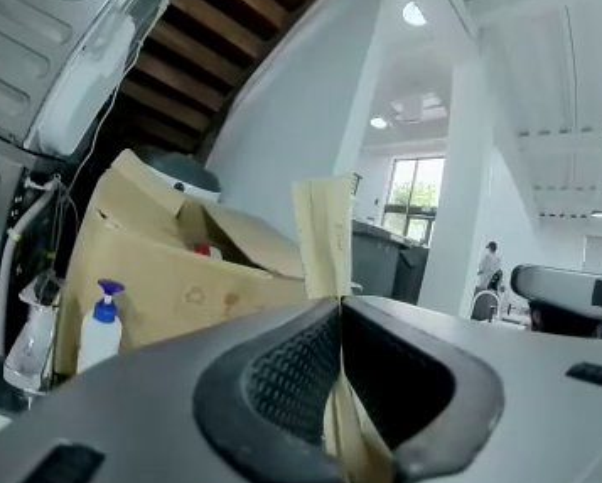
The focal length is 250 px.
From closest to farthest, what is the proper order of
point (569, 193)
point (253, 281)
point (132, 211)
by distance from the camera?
point (253, 281) < point (132, 211) < point (569, 193)

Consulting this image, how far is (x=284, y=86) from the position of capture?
1.350m

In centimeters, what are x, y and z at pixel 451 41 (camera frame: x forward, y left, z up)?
(111.7, -95.4, 123.7)

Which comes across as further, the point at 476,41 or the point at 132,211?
the point at 476,41

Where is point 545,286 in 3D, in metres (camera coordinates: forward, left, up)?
(0.138, -0.169, -0.043)

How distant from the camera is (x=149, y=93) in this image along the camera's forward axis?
1.580 meters

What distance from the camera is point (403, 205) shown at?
13.728 feet

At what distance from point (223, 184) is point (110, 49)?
114.7 cm

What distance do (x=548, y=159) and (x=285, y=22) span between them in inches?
138.80

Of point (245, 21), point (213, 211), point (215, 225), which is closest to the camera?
point (213, 211)

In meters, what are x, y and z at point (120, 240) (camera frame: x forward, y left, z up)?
(0.337, 0.258, -0.010)

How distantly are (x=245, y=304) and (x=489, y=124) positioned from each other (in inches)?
65.91

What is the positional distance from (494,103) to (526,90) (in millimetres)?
643

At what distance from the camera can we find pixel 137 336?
385 millimetres

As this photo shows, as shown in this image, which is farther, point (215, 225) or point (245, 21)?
point (245, 21)

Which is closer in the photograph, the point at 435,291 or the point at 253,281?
the point at 253,281

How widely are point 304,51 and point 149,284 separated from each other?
1550mm

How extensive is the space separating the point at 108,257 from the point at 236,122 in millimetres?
1813

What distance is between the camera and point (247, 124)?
1.641 meters

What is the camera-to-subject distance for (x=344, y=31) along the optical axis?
99.4 cm

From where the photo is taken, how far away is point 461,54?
1.192 m

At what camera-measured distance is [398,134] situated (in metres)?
4.003

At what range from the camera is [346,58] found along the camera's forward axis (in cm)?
92.3
